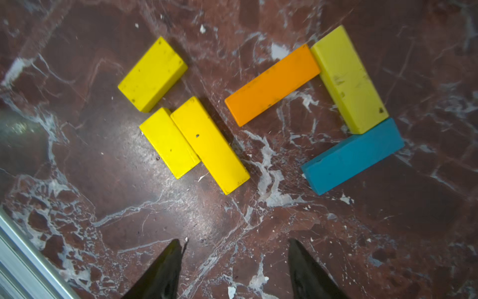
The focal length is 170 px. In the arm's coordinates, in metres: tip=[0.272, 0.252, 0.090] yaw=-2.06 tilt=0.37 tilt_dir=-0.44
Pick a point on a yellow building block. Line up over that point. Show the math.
Yellow building block: at (198, 128)
Where the gripper would land: (236, 192)
Offset right in the picture ≈ -0.036 m
Offset up in the picture ≈ 0.063 m
Picture right, in the arm's axes = (cos(yaw), sin(yaw)) = (cos(-2.06), sin(-2.06)) = (-0.470, -0.883)
Picture up, in the arm's axes = (-sin(yaw), cos(yaw)) = (0.883, -0.470)
Move = offset right × picture right + offset up × picture up = -0.036 × (-0.470, -0.883) + 0.063 × (0.883, -0.470) = (0.073, 0.002) m
Goal = tip + move = (0.272, 0.252) + (0.073, 0.002) = (0.345, 0.254) m
Length of the move = √(0.073² + 0.002²) = 0.073 m
Lined up before moving (within 0.02 m)? 0.073 ≥ 0.02, so no
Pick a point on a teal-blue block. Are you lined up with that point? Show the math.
Teal-blue block: at (362, 150)
Where the gripper would land: (236, 192)
Offset right in the picture ≈ 0.120 m
Offset up in the picture ≈ 0.045 m
Picture right, in the arm's axes = (cos(yaw), sin(yaw)) = (cos(-2.06), sin(-2.06)) = (-0.470, -0.883)
Picture up, in the arm's axes = (-sin(yaw), cos(yaw)) = (0.883, -0.470)
Move = offset right × picture right + offset up × picture up = 0.120 × (-0.470, -0.883) + 0.045 × (0.883, -0.470) = (-0.017, -0.127) m
Goal = tip + move = (0.272, 0.252) + (-0.017, -0.127) = (0.255, 0.125) m
Length of the move = √((-0.017)² + (-0.127)²) = 0.128 m
Lined up (within 0.02 m)? 0.128 ≥ 0.02, so no
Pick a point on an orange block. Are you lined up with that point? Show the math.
Orange block: at (287, 75)
Where the gripper would land: (236, 192)
Offset right in the picture ≈ 0.046 m
Offset up in the picture ≈ 0.109 m
Picture right, in the arm's axes = (cos(yaw), sin(yaw)) = (cos(-2.06), sin(-2.06)) = (-0.470, -0.883)
Picture up, in the arm's axes = (-sin(yaw), cos(yaw)) = (0.883, -0.470)
Move = offset right × picture right + offset up × picture up = 0.046 × (-0.470, -0.883) + 0.109 × (0.883, -0.470) = (0.075, -0.092) m
Goal = tip + move = (0.272, 0.252) + (0.075, -0.092) = (0.347, 0.160) m
Length of the move = √(0.075² + (-0.092)²) = 0.119 m
Lined up (within 0.02 m)? 0.119 ≥ 0.02, so no
